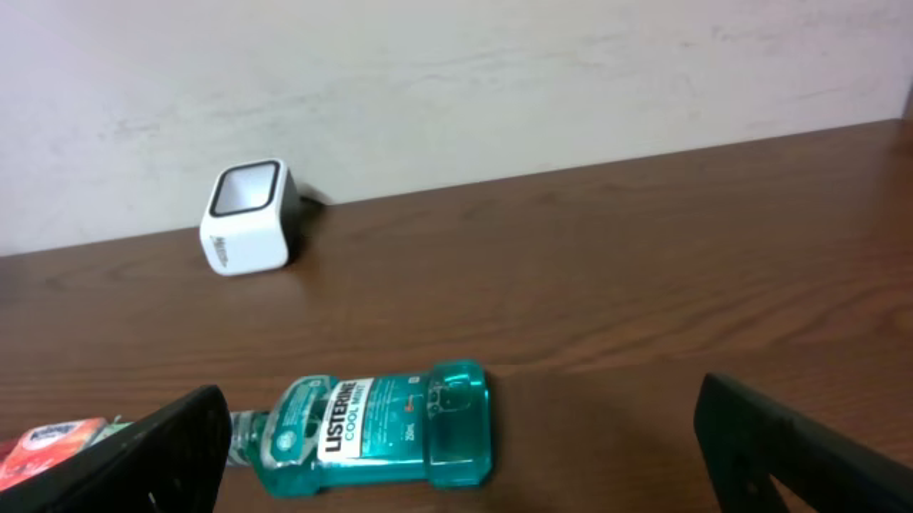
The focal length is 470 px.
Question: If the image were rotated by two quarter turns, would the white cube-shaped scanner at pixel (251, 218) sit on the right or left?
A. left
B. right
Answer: B

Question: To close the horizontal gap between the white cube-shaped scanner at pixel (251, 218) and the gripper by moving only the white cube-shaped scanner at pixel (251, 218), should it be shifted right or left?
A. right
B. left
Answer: A

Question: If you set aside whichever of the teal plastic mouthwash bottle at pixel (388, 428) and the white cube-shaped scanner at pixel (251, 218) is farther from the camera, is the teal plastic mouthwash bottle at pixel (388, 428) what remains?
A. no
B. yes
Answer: B

